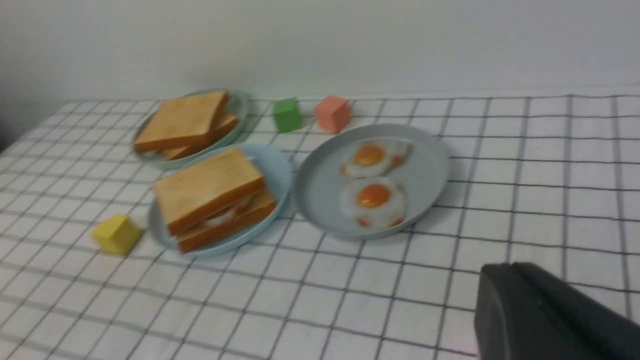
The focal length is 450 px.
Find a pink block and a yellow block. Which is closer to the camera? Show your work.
Pink block: pixel (332, 109), depth: about 61.9 cm
Yellow block: pixel (116, 234), depth: about 54.8 cm
Comparison: 54.8 < 61.9
Closer to the camera: yellow block
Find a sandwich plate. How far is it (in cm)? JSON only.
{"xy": [265, 156], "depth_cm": 62.2}
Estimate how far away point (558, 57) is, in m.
0.562
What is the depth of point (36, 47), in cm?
88.1
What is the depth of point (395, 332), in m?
0.404
